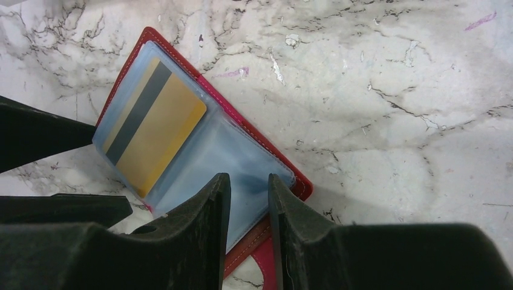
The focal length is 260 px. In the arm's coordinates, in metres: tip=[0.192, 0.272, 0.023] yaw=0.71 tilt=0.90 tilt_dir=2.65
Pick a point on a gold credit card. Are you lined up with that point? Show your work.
Gold credit card: pixel (164, 110)
Where the gripper would land if lowered vertically: (256, 177)
Offset right in the picture ≈ -0.066 m
Offset up in the picture ≈ 0.043 m
Picture right, in the arm's axes = (cos(yaw), sin(yaw)) = (cos(0.71), sin(0.71)) = (0.758, 0.652)
Picture up, in the arm's axes = (-sin(yaw), cos(yaw)) = (-0.652, 0.758)
Move = offset right · picture right + offset up · picture up = -0.066 · (0.758, 0.652) + 0.043 · (-0.652, 0.758) = (-0.078, -0.010) m
New position = tip + move = (0.192, 0.272) + (-0.078, -0.010) = (0.114, 0.262) m
Length of the move = √((-0.078)² + (-0.010)²) = 0.079 m
Lined up (within 0.02 m)? 0.079 ≥ 0.02, so no
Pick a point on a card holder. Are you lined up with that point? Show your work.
Card holder: pixel (223, 146)
Where the gripper would land if lowered vertically: (256, 177)
Offset right in the picture ≈ -0.022 m
Offset up in the picture ≈ 0.017 m
Picture right, in the arm's axes = (cos(yaw), sin(yaw)) = (cos(0.71), sin(0.71)) = (0.758, 0.652)
Picture up, in the arm's axes = (-sin(yaw), cos(yaw)) = (-0.652, 0.758)
Move = offset right · picture right + offset up · picture up = -0.022 · (0.758, 0.652) + 0.017 · (-0.652, 0.758) = (-0.028, -0.001) m
New position = tip + move = (0.192, 0.272) + (-0.028, -0.001) = (0.164, 0.271) m
Length of the move = √((-0.028)² + (-0.001)²) = 0.028 m
Lined up (within 0.02 m)? 0.028 ≥ 0.02, so no
